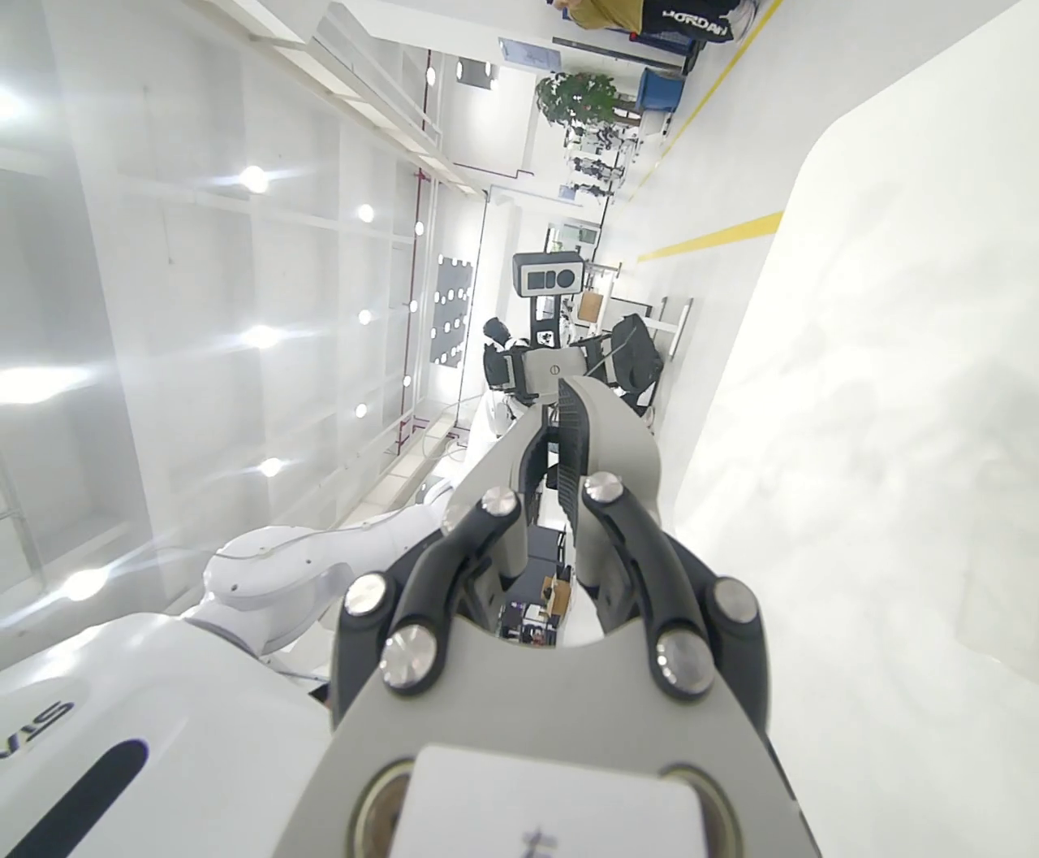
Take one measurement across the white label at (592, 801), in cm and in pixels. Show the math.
Actual size: about 3.8 cm
Endpoints: (405, 801), (698, 801)
Size in pixels = 698 - 405 = 293 px
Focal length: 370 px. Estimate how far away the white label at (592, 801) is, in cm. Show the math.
Depth = focal length * actual size / size in pixels = 370 * 3.8 / 293 = 4.8 cm
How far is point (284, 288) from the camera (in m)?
4.376
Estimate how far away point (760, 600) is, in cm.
36.1
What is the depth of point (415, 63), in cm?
565.3
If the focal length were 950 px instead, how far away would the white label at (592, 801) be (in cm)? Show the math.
Depth = focal length * actual size / size in pixels = 950 * 3.8 / 293 = 12.3 cm
